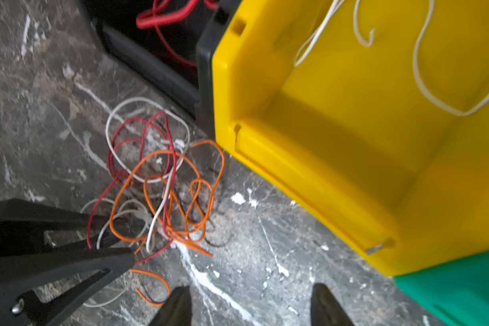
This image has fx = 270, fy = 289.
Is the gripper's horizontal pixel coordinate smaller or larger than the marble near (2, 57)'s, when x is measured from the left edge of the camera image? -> larger
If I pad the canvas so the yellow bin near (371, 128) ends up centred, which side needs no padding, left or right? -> left
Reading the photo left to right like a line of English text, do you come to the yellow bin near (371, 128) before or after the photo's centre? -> after
